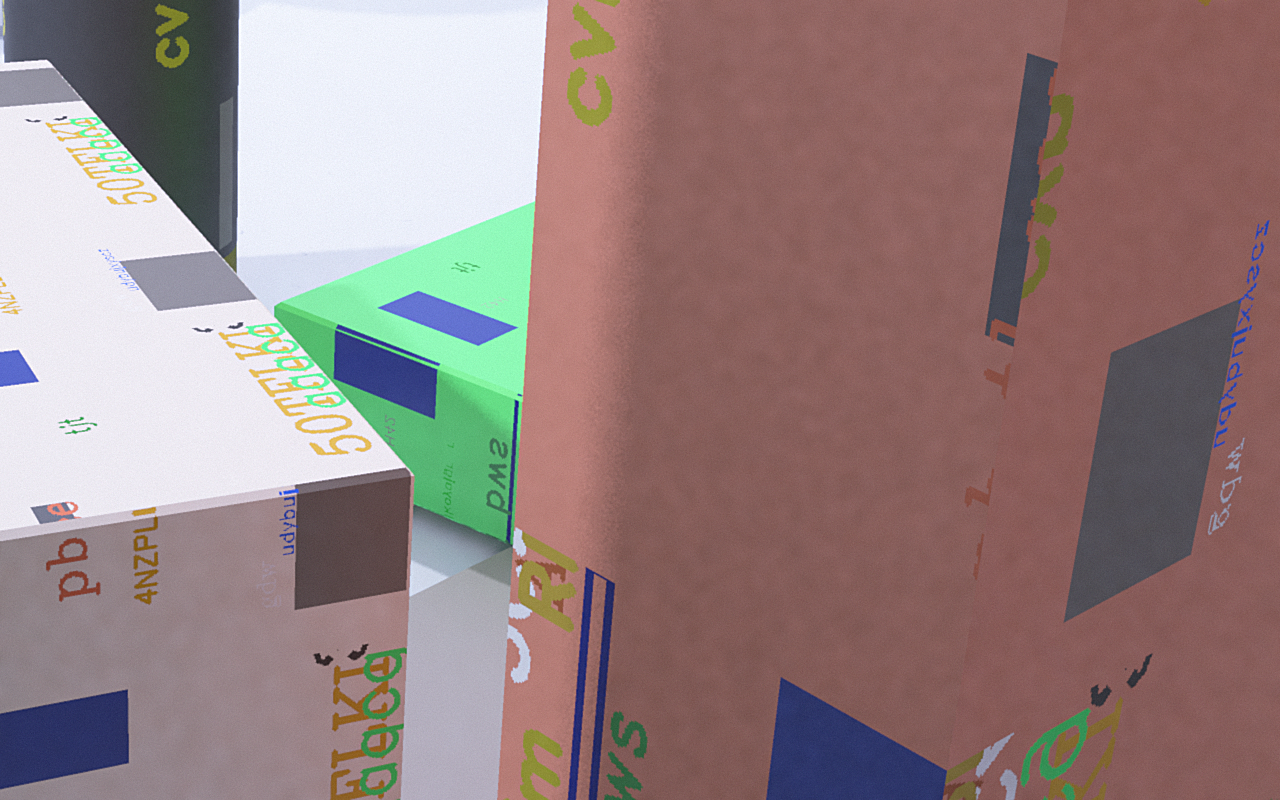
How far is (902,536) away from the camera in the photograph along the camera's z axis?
20.2cm

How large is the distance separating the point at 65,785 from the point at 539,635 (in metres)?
0.06

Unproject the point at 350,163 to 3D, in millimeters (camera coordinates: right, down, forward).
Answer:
(-68, -55, 565)

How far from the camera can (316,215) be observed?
533 mm

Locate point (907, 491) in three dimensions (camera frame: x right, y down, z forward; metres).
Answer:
(0.022, 0.008, 0.200)

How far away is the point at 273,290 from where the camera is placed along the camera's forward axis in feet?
1.62

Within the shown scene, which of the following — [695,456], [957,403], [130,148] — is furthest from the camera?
[130,148]

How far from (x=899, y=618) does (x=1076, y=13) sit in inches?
2.16

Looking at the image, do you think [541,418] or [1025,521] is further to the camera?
[541,418]

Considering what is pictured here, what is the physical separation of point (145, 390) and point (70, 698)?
3.9 centimetres

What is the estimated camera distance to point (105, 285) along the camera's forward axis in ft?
1.01

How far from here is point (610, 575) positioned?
23.0 cm

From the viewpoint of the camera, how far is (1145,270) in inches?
7.84

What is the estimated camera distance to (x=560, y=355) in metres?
0.23

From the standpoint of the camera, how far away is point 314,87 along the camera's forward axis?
2.011ft

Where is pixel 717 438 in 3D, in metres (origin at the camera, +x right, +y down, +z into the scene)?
(0.007, 0.003, 0.215)

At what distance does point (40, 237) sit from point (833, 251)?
154 mm

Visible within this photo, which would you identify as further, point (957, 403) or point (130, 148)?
point (130, 148)

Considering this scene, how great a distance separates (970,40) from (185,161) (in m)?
0.29

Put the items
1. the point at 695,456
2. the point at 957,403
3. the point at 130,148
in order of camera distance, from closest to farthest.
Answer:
1. the point at 957,403
2. the point at 695,456
3. the point at 130,148

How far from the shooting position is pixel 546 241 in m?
0.22

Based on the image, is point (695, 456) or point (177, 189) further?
point (177, 189)

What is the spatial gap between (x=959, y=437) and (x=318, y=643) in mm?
102
